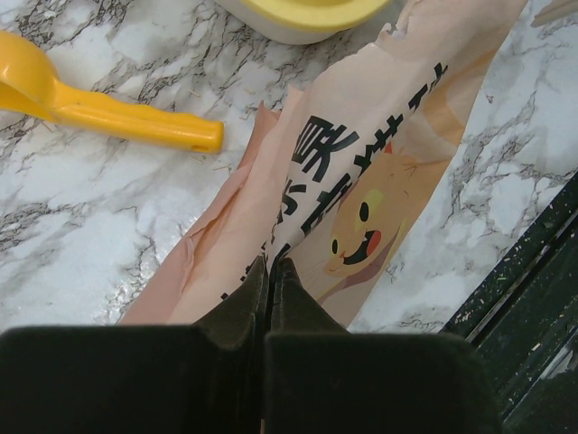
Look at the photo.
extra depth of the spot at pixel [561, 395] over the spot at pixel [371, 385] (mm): 284
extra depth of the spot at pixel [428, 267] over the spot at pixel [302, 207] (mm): 184
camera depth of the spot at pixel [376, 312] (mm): 295
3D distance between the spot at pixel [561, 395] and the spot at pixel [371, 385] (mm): 395
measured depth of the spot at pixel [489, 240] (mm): 313
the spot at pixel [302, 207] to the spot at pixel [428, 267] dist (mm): 221
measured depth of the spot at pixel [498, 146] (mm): 317
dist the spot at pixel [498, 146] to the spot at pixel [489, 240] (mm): 86
